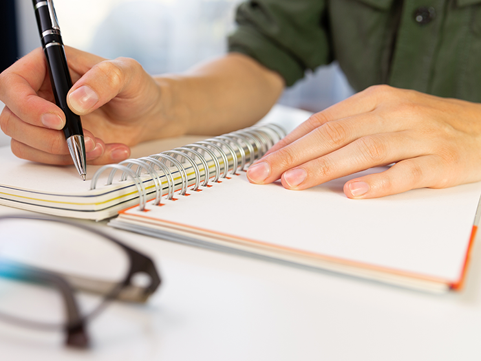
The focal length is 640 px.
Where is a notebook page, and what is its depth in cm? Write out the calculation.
Pixel: (336, 222)
Edges: (128, 209), (470, 234)
Apparent size = sqrt((470 - 128)**2 + (234 - 209)**2) = 343 px
Physical size ~ 15.3 cm
Depth = focal length * physical size / apparent size = 640 * 15.3 / 343 = 28.5 cm
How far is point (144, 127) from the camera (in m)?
0.475
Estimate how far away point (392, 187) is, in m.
0.333
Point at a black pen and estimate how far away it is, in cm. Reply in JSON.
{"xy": [57, 66], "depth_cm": 38.0}
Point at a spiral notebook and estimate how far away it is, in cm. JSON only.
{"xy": [236, 206], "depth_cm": 30.1}
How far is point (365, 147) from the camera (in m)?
0.360
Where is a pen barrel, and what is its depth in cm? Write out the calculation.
Pixel: (62, 87)
Edges: (51, 43), (74, 135)
Apparent size = sqrt((74 - 51)**2 + (135 - 43)**2) = 95 px
Physical size ~ 5.6 cm
Depth = focal length * physical size / apparent size = 640 * 5.6 / 95 = 37.7 cm
